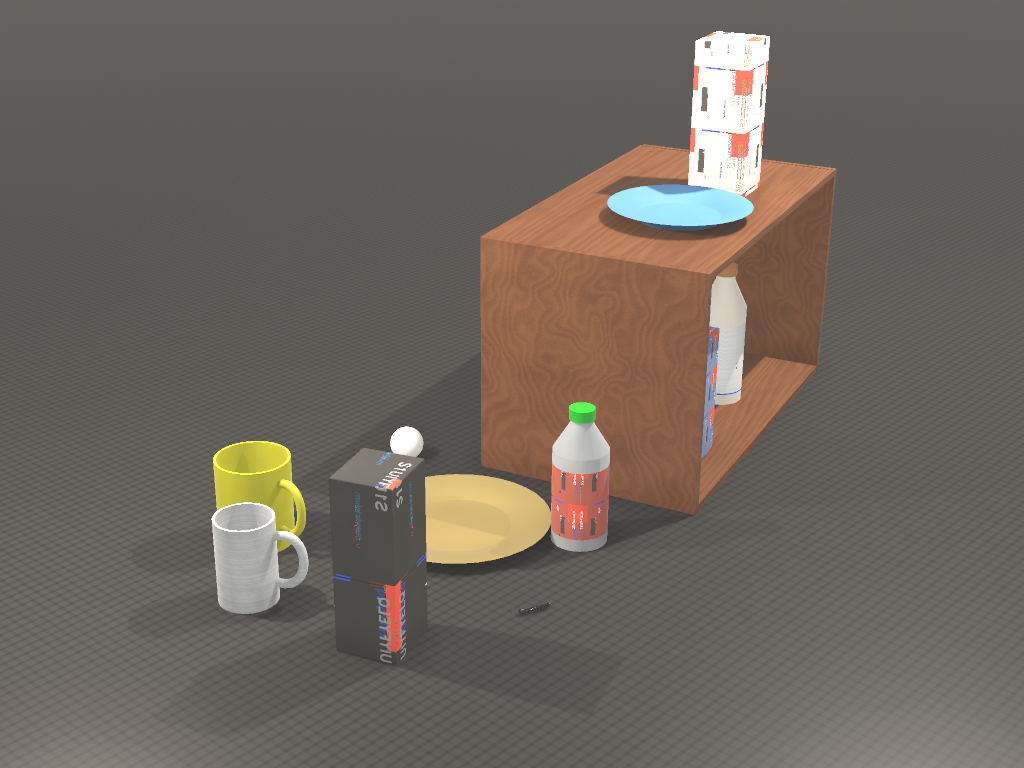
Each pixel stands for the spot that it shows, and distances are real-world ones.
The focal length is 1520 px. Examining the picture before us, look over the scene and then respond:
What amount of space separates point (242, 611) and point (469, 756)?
0.348 metres

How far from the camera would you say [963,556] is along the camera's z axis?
1.750m

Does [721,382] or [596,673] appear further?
[721,382]

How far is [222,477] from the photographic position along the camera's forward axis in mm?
1712

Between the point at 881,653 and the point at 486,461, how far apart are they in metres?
0.594

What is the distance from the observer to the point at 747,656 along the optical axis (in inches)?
61.29

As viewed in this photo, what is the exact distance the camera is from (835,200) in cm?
309.0

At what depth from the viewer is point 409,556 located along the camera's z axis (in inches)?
60.08

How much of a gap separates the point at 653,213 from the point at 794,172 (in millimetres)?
304

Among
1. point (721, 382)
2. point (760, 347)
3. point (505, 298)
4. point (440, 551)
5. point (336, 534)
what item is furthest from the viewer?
point (760, 347)

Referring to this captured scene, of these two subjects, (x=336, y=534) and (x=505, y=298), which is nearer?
(x=336, y=534)

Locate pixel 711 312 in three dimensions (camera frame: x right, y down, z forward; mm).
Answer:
(271, -97, 2073)

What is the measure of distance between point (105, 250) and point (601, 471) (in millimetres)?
1378

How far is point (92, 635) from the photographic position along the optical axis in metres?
1.586

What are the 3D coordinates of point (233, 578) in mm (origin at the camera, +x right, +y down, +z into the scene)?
(-294, 205, 1611)

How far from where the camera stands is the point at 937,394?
218.1cm

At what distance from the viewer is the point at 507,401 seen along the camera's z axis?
1905 mm

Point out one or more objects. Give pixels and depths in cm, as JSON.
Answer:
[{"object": "plate", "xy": [480, 518], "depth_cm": 181.9}, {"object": "bottle", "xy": [730, 334], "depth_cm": 207.9}]
